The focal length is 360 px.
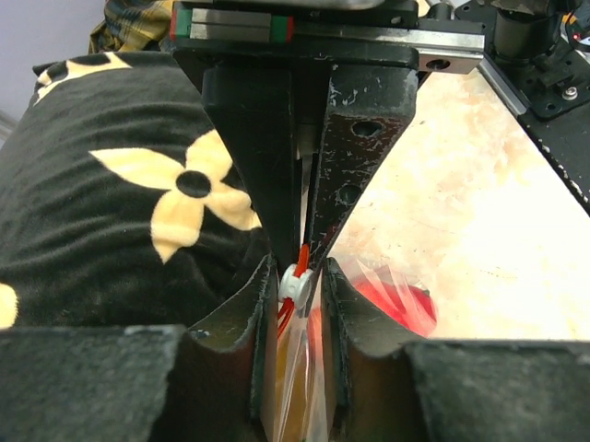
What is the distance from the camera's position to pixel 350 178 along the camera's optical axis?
11.2 cm

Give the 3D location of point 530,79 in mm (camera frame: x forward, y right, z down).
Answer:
(388, 251, -155)

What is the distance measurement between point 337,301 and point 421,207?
1.044ft

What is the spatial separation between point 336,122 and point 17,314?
0.288 m

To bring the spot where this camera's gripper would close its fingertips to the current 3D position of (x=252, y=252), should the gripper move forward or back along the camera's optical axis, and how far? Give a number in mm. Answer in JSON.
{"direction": "forward", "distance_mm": 208}

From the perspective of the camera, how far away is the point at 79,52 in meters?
0.586

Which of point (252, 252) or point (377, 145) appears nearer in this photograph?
point (377, 145)

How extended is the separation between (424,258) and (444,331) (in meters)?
0.073

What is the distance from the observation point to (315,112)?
0.109 meters

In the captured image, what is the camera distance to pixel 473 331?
330mm

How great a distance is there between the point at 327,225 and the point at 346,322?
0.051m

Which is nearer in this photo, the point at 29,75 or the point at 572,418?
the point at 572,418

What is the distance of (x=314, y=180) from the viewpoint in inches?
4.88

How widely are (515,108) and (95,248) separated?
17.14 inches

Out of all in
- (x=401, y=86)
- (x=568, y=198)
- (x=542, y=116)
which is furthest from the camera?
(x=542, y=116)

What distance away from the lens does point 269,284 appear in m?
0.115

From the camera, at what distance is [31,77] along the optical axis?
0.598 m

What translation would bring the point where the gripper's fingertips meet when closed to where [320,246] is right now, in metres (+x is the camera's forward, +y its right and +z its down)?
(-0.013, 0.007, -0.010)

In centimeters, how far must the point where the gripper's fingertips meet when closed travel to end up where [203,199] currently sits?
20.4

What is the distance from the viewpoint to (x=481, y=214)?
0.365m

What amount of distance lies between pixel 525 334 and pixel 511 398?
1.141 feet

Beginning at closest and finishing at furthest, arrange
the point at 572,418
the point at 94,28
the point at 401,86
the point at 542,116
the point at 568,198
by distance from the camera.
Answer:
the point at 572,418, the point at 401,86, the point at 568,198, the point at 542,116, the point at 94,28

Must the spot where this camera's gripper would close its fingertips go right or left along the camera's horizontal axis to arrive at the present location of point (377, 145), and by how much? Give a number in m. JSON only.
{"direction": "right", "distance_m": 0.020}

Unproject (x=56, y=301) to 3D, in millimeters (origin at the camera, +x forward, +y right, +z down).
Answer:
(264, -180, 59)

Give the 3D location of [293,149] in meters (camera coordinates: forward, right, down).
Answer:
(0.105, -0.002, -0.021)

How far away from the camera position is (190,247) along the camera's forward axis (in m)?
0.316

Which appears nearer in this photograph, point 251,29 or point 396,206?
point 251,29
